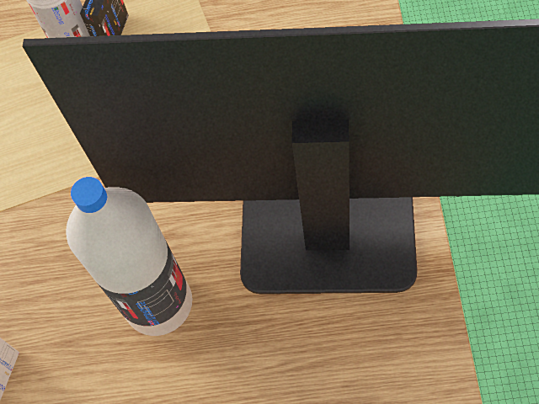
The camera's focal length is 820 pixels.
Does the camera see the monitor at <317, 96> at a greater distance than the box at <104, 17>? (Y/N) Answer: N
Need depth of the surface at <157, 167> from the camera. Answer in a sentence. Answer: From the look of it, the surface at <157, 167> is 90.1 cm from the camera.
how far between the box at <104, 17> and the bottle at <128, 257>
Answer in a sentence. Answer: Measured point to point, the box at <104, 17> and the bottle at <128, 257> are 47.7 cm apart.
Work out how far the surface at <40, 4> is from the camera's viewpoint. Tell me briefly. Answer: The surface at <40, 4> is at a depth of 109.2 cm.
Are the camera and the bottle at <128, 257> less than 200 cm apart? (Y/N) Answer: Y
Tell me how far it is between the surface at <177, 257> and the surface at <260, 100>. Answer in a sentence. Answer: The Euclidean distance from the surface at <177, 257> to the surface at <260, 100> measures 34.6 cm.
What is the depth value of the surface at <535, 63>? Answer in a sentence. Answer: The photo places the surface at <535, 63> at a depth of 71.5 cm.
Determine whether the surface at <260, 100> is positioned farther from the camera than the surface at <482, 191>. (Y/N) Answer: N
